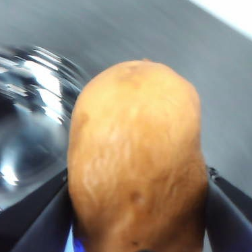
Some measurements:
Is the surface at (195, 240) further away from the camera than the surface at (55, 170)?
No
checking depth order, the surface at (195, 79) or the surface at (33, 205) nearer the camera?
The surface at (33, 205)
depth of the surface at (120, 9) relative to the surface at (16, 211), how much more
61.3 cm
